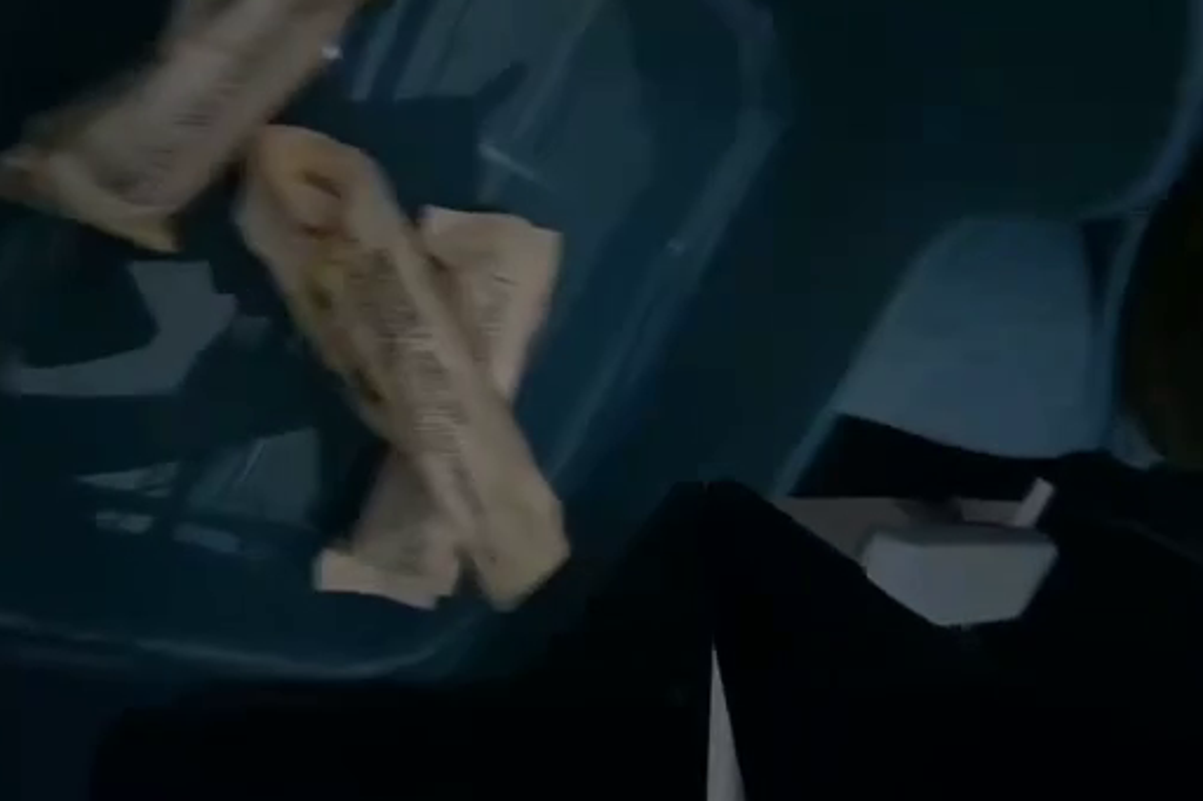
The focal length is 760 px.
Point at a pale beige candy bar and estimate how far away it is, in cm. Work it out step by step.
Pixel: (452, 428)
Edges: (291, 130), (535, 585)
Span in pixels = √((535 - 291)² + (585 - 130)²) = 516 px
Real span ≈ 9.6 cm
Depth = focal length · real span / span in pixels = 760 · 9.6 / 516 = 14.1 cm
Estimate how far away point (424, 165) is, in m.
0.137
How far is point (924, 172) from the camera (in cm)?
13.9
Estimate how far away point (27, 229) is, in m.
0.115
